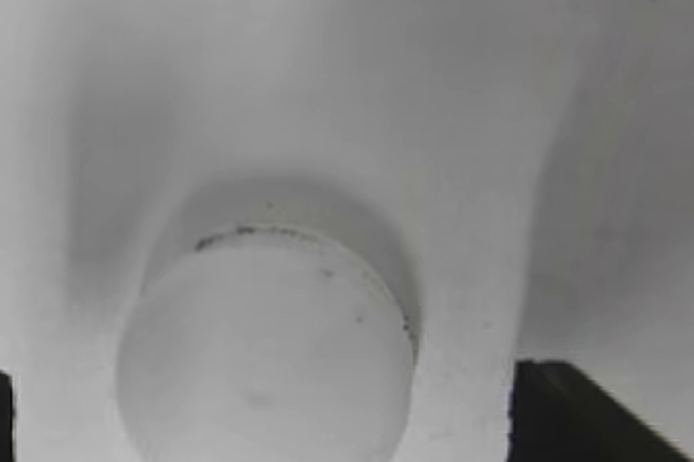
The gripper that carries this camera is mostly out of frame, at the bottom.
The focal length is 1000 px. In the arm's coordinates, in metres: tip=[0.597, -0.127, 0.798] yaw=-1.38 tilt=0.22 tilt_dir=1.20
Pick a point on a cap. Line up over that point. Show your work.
Cap: at (265, 374)
Going straight down, the gripper lands at: (292, 357)
Offset right in the picture ≈ -0.004 m
Offset up in the picture ≈ -0.002 m
Picture right, in the arm's axes = (cos(yaw), sin(yaw)) = (cos(-1.38), sin(-1.38)) = (0.190, -0.982)
Picture up, in the arm's axes = (-sin(yaw), cos(yaw)) = (0.982, 0.190)
Move = offset right × picture right + offset up × picture up = -0.004 × (0.190, -0.982) + (-0.002) × (0.982, 0.190) = (-0.003, 0.004) m
Target = tip + move = (0.597, -0.127) + (-0.003, 0.004) = (0.594, -0.123) m
Length of the move = √((-0.003)² + 0.004²) = 0.005 m
Lined up before the move (within 0.02 m)? 0.005 < 0.02, so yes
